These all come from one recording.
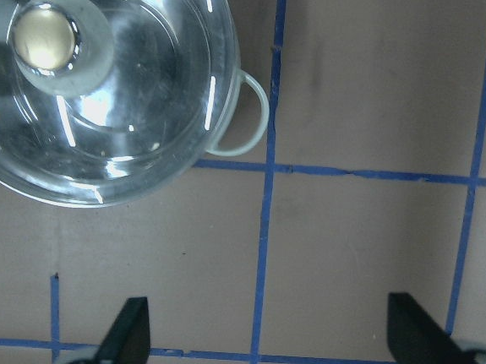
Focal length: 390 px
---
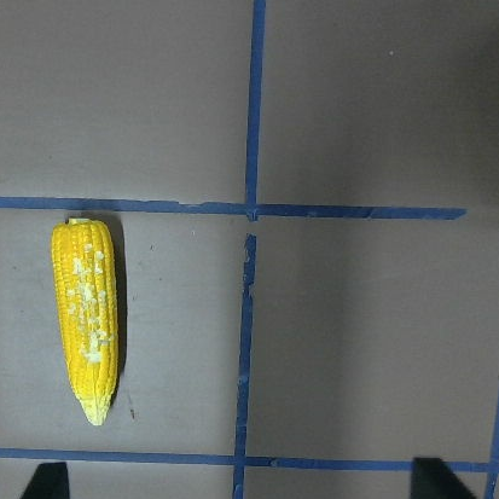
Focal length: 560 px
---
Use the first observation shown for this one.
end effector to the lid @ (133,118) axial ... 9.6 inches.
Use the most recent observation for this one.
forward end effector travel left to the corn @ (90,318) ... 11.6 inches.
